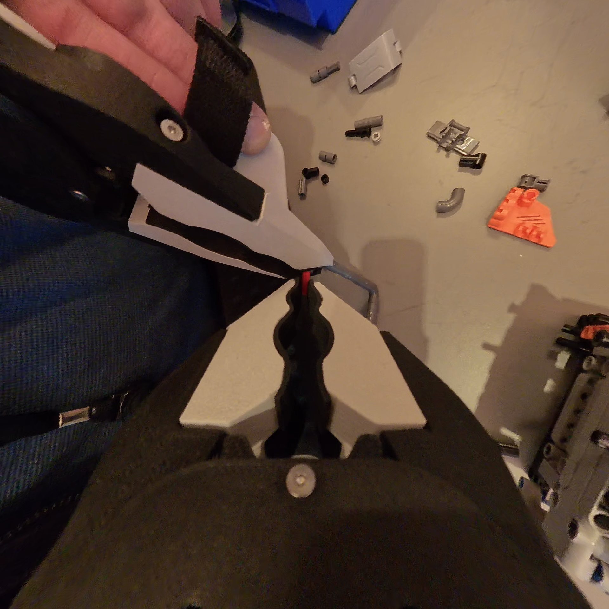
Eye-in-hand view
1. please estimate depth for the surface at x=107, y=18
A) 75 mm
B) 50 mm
A
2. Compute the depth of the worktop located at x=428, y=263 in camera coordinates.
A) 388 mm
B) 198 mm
B
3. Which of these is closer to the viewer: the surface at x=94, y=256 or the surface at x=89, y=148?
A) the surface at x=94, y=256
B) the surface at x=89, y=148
B
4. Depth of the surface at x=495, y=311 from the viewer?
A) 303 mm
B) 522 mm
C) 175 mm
C
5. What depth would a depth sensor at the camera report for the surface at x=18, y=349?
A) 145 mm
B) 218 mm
A
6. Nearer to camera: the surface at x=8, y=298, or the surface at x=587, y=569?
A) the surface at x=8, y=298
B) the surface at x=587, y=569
B
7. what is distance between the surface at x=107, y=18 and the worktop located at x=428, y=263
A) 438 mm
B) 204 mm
B
